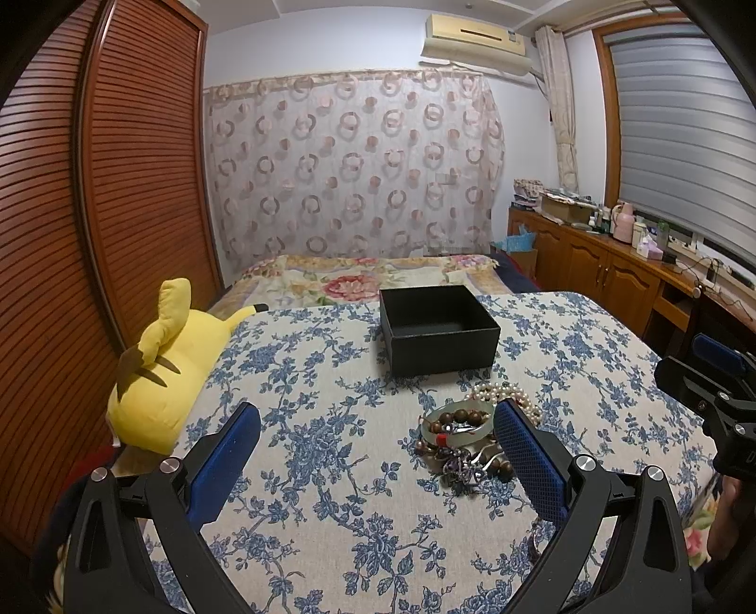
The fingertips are 128 mm off the table.
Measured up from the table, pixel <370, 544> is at 0 mm.
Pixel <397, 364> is 22 mm above the table.
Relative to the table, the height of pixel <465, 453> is 21 mm.
